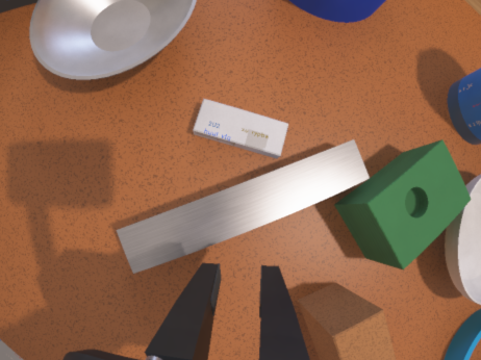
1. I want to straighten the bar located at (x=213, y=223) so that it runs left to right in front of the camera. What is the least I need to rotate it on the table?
21 degrees.
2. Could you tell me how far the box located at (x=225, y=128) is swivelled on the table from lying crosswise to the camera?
15 degrees.
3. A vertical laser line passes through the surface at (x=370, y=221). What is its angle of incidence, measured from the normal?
90 degrees.
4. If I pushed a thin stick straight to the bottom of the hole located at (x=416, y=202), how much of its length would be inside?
9 millimetres.
